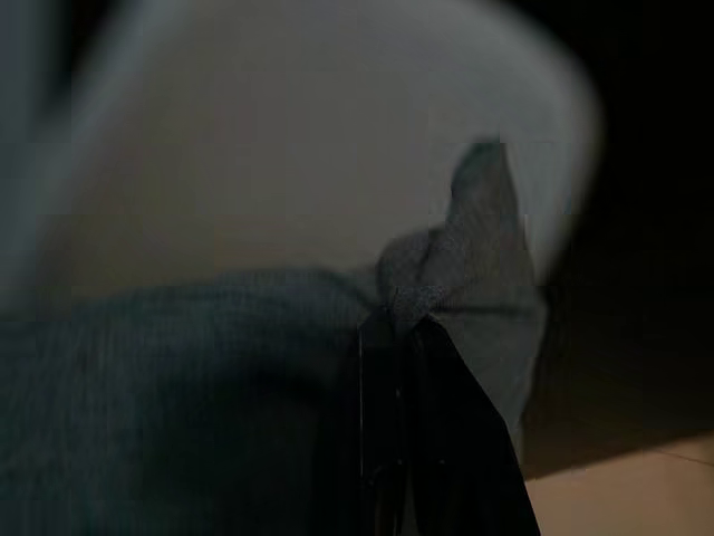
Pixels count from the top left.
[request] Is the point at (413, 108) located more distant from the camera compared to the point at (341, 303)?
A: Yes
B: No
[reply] A
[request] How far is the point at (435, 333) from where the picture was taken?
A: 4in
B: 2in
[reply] A
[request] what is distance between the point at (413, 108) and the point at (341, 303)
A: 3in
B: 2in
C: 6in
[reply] C
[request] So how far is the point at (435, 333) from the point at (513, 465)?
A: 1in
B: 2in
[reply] A
